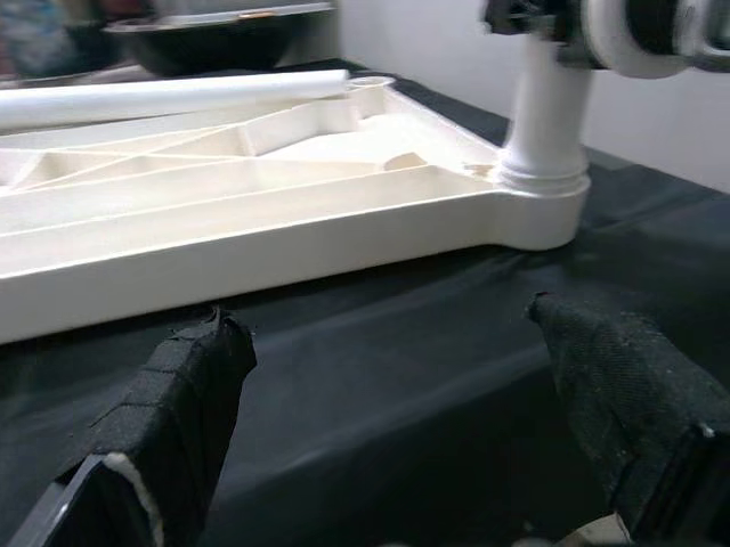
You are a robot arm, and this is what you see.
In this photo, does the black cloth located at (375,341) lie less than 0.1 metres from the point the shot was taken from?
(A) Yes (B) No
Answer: (B)
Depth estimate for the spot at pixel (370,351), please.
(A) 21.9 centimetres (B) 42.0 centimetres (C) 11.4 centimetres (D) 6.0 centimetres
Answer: (A)
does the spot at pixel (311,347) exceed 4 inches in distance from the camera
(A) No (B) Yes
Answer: (B)
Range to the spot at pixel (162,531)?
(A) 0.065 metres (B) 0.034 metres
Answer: (A)
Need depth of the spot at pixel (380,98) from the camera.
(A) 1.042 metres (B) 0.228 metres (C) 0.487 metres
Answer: (C)
